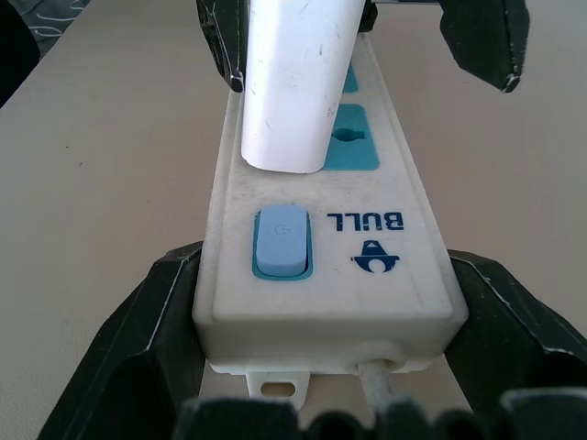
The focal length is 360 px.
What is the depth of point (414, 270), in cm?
7.7
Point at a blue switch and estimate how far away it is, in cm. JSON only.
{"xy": [282, 233], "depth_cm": 7.9}
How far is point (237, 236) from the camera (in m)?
0.081
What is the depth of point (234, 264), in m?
0.077
